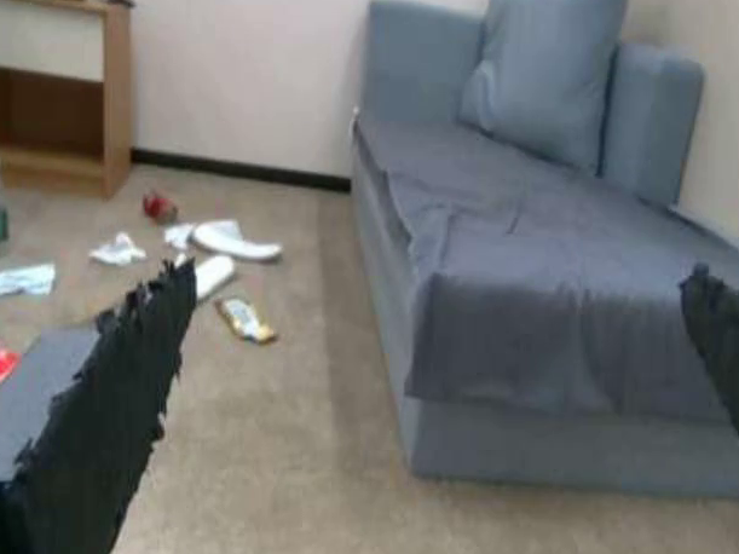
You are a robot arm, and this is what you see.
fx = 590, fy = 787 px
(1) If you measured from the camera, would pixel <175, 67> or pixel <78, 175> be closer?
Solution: Pixel <78, 175> is closest.
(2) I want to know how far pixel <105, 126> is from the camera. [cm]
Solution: Approximately 184 cm.
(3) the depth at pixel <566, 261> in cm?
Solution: 96 cm or so.
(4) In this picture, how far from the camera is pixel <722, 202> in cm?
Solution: Looks like 135 cm.
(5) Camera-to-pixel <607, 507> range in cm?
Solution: Close to 101 cm.
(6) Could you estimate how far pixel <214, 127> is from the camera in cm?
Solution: 224 cm from the camera.
